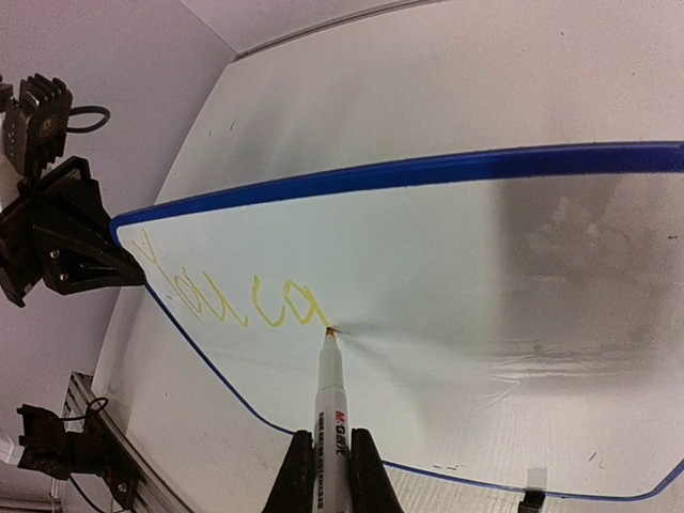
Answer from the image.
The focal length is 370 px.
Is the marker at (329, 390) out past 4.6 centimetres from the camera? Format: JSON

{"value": true}

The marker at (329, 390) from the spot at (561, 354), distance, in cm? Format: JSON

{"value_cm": 7.4}

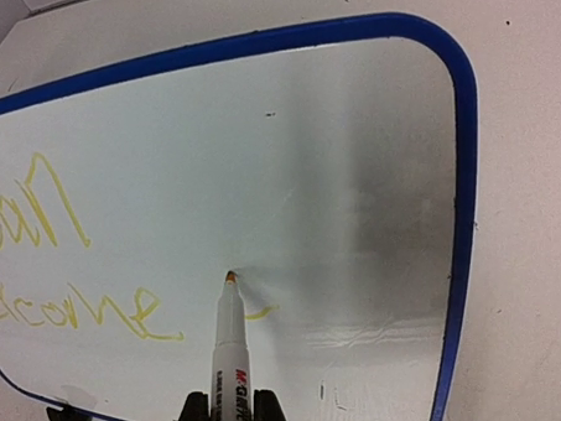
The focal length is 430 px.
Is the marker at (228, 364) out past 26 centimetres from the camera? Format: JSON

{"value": false}

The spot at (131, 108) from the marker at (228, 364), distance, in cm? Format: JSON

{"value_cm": 7.8}

